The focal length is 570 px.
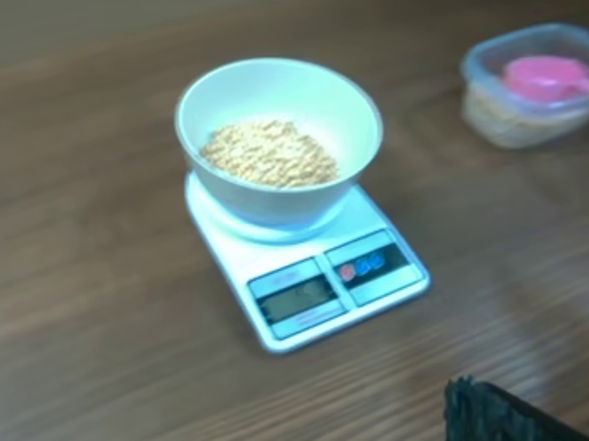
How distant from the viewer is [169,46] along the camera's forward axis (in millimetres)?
688

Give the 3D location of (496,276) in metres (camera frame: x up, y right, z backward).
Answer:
(-0.048, 0.170, -0.521)

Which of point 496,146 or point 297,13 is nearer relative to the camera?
point 496,146

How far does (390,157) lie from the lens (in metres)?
0.600

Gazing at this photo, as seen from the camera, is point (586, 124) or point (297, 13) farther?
point (297, 13)

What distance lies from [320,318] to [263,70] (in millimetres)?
230

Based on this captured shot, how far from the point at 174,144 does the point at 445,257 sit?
0.929ft

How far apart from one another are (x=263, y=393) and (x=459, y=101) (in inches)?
16.39

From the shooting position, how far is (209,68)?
26.16 inches

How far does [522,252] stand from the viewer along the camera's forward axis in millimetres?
542

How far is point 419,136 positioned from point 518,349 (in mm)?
246

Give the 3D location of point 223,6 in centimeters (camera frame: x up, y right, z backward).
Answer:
(29.3, -9.7, -75.5)

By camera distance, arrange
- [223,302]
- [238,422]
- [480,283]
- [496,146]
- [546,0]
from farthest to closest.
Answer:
[546,0]
[496,146]
[480,283]
[223,302]
[238,422]

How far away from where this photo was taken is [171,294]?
46.5 cm

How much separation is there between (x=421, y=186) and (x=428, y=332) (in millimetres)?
161

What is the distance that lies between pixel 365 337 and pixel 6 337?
286 mm

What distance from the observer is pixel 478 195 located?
580 millimetres

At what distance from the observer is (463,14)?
795 millimetres

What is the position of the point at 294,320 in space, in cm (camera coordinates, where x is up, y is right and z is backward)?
(-7.8, -0.2, -44.7)

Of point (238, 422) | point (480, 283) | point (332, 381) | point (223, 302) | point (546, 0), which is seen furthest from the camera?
point (546, 0)

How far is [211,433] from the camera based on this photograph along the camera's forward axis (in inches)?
15.74

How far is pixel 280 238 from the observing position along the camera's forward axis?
0.476 metres
